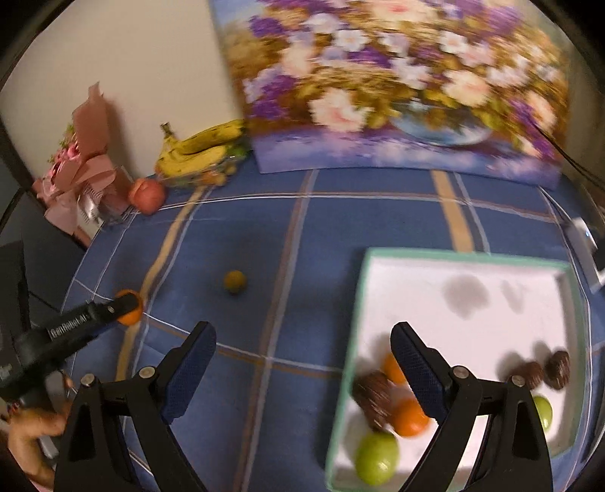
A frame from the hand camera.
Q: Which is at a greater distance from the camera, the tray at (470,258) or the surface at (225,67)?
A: The surface at (225,67), it's more distant.
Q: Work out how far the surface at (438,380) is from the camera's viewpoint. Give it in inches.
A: Close to 2.5 inches.
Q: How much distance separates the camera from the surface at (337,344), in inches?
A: It's roughly 8.3 inches from the lens.
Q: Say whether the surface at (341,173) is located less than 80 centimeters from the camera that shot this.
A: yes
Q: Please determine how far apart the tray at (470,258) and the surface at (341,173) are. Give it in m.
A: I'd say 0.230 meters.
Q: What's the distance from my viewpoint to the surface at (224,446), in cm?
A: About 17.1 centimeters from the camera.
